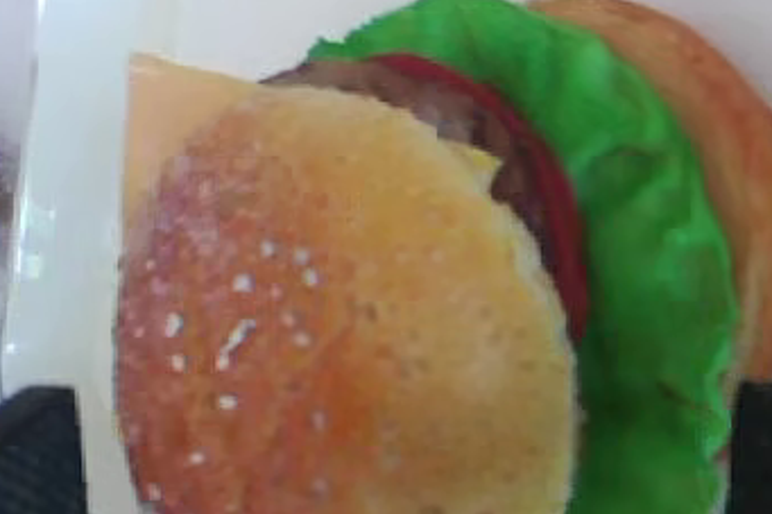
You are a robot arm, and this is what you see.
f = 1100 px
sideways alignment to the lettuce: 40 millimetres to the right.
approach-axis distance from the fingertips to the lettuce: 52 millimetres.
